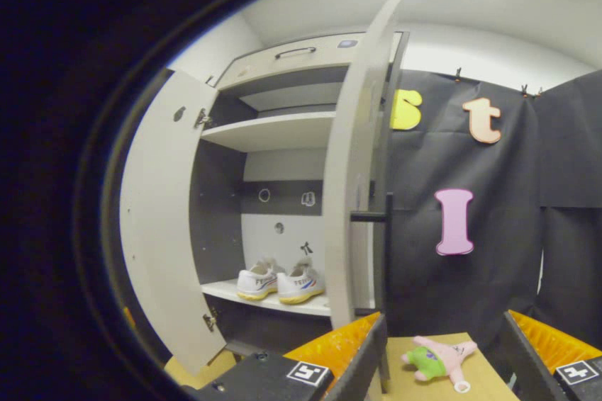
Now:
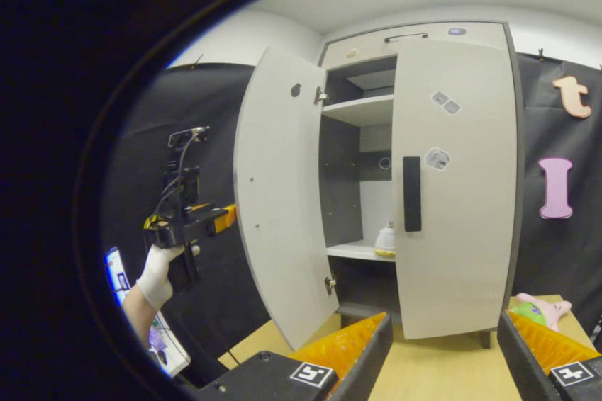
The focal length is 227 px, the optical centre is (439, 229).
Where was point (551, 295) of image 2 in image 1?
[456, 334]
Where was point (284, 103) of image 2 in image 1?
[165, 128]
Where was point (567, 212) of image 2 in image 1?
[467, 247]
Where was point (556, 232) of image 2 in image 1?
[457, 268]
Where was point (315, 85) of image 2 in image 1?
[200, 107]
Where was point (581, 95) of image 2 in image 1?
[492, 118]
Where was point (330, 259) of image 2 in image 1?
[206, 297]
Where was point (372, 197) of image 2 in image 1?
[252, 232]
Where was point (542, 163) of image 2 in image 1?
[438, 195]
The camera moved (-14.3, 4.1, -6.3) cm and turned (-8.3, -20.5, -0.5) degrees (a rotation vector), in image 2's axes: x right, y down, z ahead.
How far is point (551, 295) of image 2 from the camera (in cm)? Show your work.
In image 1: (456, 334)
Lens distortion: too large to triangulate
Estimated depth ≈ 100.8 cm
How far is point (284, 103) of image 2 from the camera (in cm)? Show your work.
In image 1: (165, 128)
Lens distortion: too large to triangulate
Estimated depth ≈ 31.7 cm
